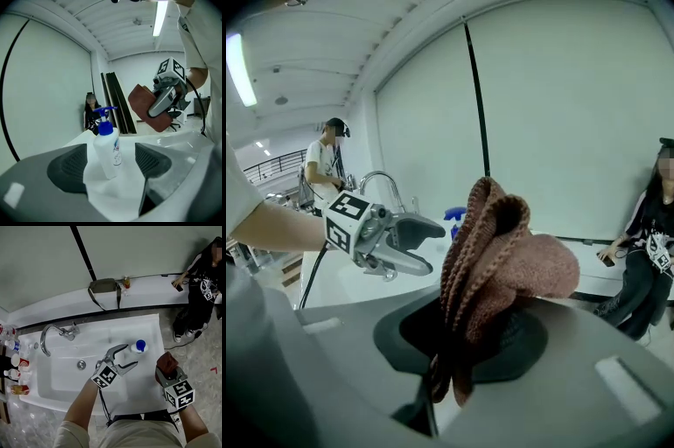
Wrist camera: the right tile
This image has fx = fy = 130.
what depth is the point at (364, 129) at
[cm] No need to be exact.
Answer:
168 centimeters
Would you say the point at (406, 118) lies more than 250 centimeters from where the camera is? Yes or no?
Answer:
no
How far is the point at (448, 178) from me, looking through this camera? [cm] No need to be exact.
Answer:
125 centimeters
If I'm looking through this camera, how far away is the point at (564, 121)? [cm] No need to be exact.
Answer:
49 centimeters
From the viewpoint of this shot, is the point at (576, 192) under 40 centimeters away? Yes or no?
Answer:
no
